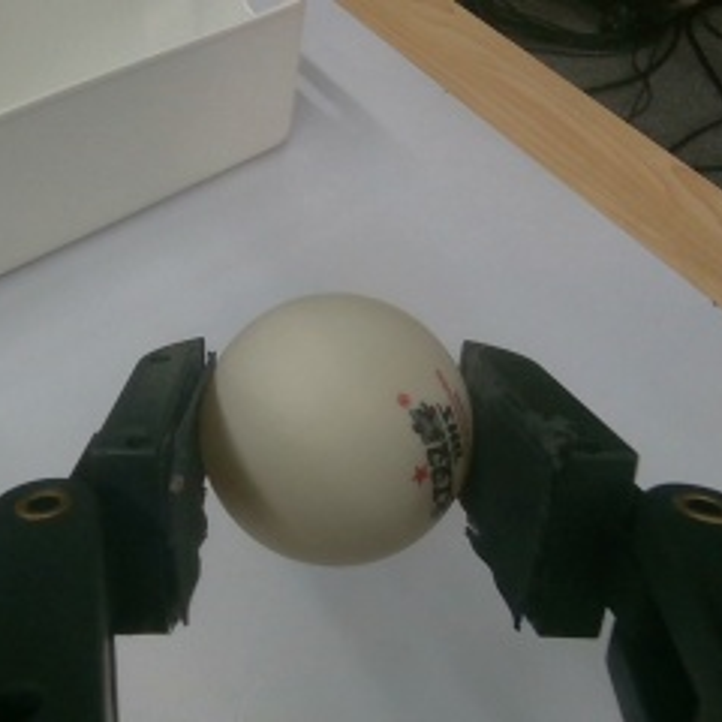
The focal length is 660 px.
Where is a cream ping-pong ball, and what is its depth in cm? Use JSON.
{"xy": [335, 491], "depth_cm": 8.0}
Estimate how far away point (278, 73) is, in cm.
33.2
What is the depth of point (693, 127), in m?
1.34
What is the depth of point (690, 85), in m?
1.40
